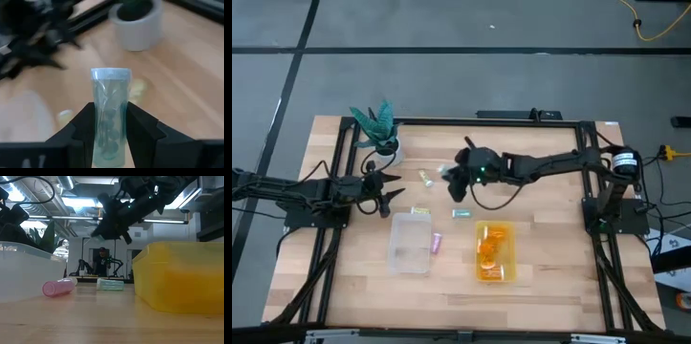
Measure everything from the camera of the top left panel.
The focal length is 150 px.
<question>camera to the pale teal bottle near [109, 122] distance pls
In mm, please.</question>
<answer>96</answer>
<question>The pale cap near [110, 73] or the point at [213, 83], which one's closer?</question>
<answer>pale cap near [110, 73]</answer>
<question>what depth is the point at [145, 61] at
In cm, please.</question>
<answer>31.5</answer>
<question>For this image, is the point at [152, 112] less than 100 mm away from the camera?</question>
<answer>No.</answer>
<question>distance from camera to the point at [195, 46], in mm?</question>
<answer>306</answer>
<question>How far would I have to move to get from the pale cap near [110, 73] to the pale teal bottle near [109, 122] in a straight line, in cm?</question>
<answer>3.1</answer>
